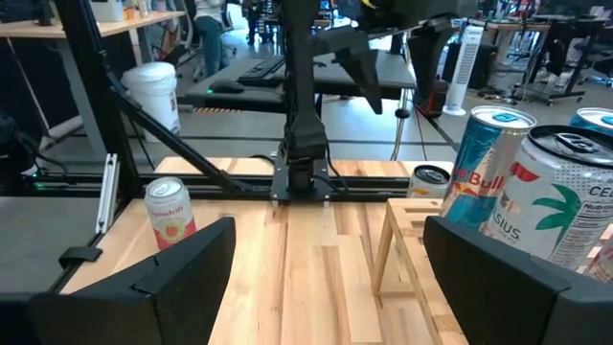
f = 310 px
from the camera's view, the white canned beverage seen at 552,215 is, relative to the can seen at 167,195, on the right.
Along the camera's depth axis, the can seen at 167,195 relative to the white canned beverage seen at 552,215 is farther.
